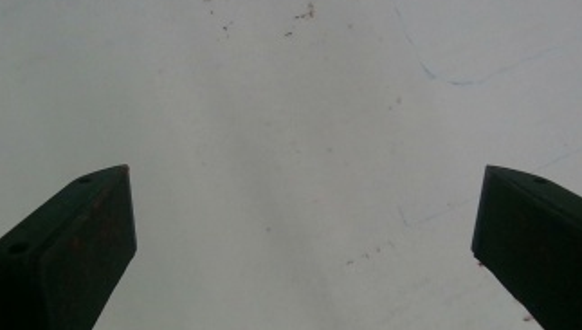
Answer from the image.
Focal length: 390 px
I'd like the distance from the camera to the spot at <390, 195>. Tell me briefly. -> The spot at <390, 195> lies at roughly 26.2 centimeters from the camera.
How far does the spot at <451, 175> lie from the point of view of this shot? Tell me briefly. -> The range from the camera to the spot at <451, 175> is 26.8 centimeters.
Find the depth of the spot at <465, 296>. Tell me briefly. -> The camera sees the spot at <465, 296> at a depth of 26.8 centimeters.
